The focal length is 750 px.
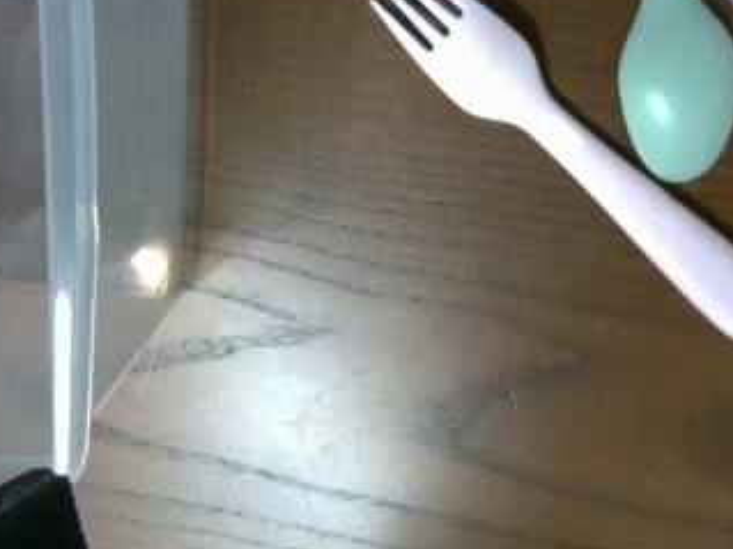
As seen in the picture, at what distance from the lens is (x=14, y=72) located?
0.767 feet

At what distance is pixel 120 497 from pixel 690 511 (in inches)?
8.14

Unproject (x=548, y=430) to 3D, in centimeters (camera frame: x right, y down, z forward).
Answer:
(6.2, 5.3, 25.3)

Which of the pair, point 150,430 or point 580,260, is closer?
point 580,260

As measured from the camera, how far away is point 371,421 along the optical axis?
10.23 inches

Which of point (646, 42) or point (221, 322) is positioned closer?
point (646, 42)

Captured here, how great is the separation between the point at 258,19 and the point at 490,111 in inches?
2.90

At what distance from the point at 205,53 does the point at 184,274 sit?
0.07 m

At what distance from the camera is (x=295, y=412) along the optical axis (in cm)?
26.2

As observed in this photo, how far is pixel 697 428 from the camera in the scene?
9.70 inches

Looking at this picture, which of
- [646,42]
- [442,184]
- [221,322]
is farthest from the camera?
[221,322]

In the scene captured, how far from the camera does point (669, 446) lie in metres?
0.25

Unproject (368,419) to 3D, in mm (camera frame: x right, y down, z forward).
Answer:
(1, 50, 260)

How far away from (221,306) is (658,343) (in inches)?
5.68

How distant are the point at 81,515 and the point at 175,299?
0.10m

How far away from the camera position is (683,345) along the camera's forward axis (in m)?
0.24

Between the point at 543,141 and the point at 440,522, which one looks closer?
the point at 543,141

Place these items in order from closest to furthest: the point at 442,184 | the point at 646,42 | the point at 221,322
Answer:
1. the point at 646,42
2. the point at 442,184
3. the point at 221,322

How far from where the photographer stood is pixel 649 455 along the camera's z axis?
25.2 cm

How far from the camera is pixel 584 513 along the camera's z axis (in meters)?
0.26

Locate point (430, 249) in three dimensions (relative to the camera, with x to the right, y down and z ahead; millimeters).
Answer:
(21, -8, 237)

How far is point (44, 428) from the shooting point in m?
0.28

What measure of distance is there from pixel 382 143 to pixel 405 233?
1.15 inches
